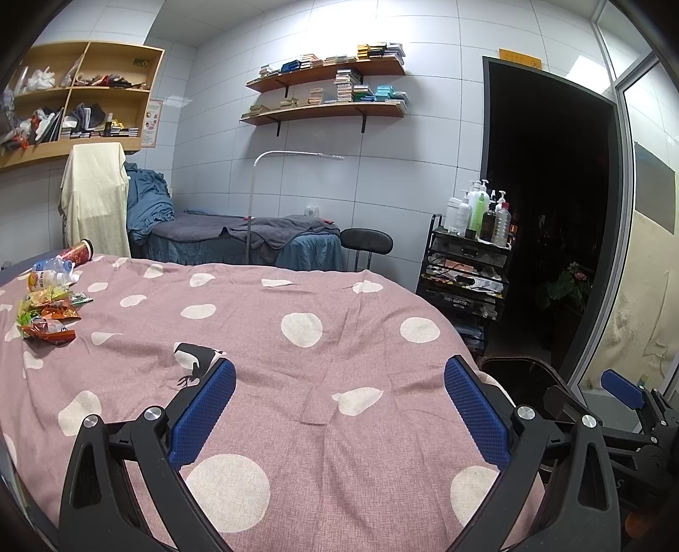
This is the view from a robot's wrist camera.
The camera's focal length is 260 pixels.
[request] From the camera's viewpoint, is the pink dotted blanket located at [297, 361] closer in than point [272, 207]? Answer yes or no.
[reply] yes
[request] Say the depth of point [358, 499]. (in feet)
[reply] approx. 0.4 ft
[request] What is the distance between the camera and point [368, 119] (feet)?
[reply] approx. 4.5 ft
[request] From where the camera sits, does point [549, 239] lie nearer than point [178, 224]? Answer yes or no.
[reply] no
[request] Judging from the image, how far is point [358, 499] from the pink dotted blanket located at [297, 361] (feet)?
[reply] approx. 0.8 ft
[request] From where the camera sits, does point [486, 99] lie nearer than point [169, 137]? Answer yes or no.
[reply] yes
